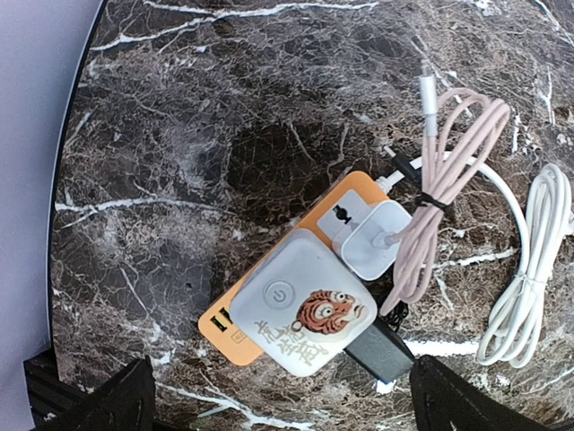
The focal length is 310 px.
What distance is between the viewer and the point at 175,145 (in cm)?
23.5

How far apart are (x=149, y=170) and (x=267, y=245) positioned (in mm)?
115

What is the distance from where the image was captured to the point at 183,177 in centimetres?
23.5

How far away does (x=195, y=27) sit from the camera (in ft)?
0.77

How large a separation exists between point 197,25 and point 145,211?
0.560 ft

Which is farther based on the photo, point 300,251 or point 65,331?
point 65,331

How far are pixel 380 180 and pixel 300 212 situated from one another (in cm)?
6.5

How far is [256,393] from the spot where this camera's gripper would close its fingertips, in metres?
0.17

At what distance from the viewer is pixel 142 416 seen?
78 mm

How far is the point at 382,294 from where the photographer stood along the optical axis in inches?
8.64

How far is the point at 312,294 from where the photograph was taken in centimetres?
13.9

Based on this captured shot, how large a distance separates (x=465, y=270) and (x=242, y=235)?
0.19 meters

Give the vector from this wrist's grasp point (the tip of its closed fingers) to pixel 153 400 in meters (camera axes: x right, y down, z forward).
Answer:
(-0.047, 0.011, -0.003)

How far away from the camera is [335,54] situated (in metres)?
0.23

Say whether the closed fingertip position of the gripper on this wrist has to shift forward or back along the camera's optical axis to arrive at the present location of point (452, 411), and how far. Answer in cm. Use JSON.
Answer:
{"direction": "back", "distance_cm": 2.7}

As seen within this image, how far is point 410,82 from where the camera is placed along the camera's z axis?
22.4cm

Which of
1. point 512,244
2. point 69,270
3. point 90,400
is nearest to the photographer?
point 90,400

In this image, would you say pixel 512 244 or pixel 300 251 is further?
pixel 512 244

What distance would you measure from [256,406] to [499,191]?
0.28 meters

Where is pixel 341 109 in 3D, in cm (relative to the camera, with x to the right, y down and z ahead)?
(4.8, -8.4, 22.8)

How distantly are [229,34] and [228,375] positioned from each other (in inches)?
11.44

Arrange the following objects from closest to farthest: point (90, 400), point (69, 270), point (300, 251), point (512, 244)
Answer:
point (90, 400)
point (300, 251)
point (512, 244)
point (69, 270)

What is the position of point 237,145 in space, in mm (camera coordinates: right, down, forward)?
(-32, -54, 232)

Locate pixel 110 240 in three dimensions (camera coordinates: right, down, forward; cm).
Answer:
(-14.6, 2.0, 23.9)

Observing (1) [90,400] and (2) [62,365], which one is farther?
(2) [62,365]

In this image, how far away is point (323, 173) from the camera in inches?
9.01

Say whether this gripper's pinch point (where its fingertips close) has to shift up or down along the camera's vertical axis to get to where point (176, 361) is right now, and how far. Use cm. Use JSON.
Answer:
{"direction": "down", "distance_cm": 7.1}
